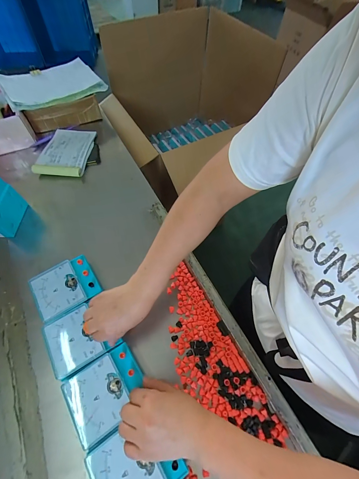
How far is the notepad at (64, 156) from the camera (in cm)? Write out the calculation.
Edges: (32, 171), (96, 132)
Real size ≈ 22.7 cm
Apparent size = √((96 − 32)² + (171 − 132)²) = 75 px
Focal length ≈ 230 px
Depth = focal length × real size / apparent size = 230 × 22.7 / 75 = 69.6 cm
